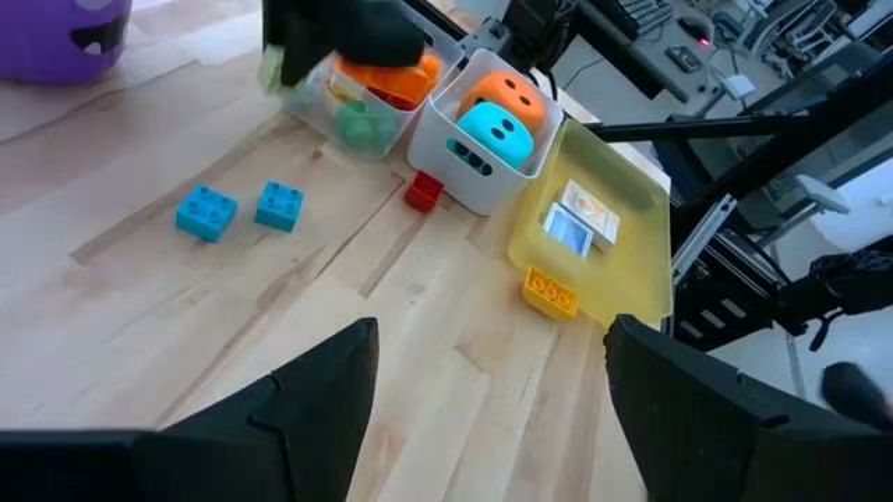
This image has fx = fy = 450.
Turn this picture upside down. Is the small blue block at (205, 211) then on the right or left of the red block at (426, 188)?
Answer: Right
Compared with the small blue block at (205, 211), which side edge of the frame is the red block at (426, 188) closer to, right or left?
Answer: Right
